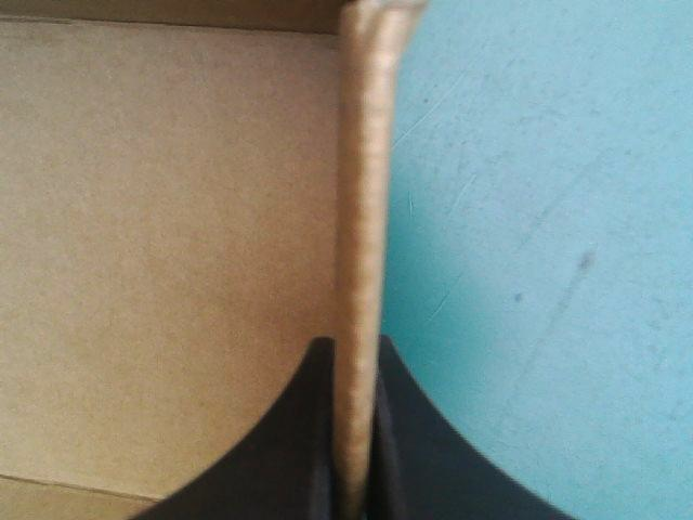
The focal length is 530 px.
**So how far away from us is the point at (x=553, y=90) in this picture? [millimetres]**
Depth: 283 mm.

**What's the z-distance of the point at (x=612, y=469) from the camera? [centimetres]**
Looks like 27.3 cm.

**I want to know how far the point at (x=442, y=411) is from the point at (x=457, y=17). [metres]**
I'd say 0.212 m.

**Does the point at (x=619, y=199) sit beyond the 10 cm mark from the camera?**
yes

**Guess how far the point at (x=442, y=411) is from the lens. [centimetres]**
Somewhere near 28.7 cm.

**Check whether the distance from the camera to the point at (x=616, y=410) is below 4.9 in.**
no

